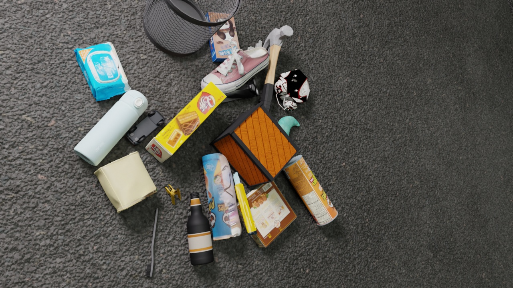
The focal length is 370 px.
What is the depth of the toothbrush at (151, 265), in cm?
91.7
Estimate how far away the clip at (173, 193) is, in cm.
95.5
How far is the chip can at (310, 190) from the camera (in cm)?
113.8
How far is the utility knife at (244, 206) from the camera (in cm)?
101.0
